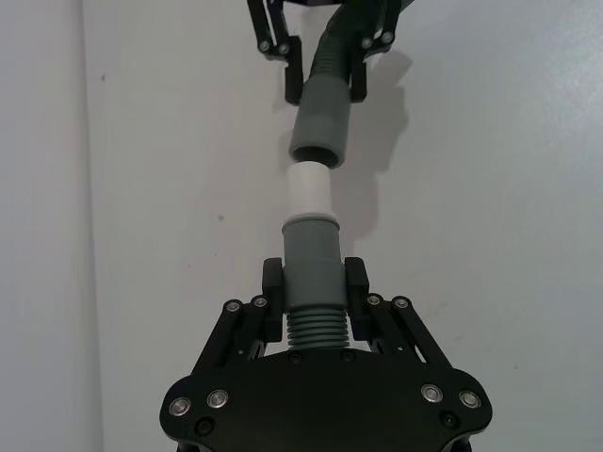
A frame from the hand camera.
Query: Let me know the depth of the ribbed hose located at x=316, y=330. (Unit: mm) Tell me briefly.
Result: Around 134 mm.
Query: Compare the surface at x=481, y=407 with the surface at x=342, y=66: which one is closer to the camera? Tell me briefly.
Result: The surface at x=481, y=407 is in front.
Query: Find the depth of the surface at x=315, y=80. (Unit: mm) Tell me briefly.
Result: I'd say 171 mm.
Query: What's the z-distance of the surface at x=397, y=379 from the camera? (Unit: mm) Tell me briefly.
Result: I'd say 96 mm.
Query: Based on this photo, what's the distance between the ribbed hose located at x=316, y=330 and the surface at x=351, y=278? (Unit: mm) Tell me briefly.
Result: Estimated: 25 mm.
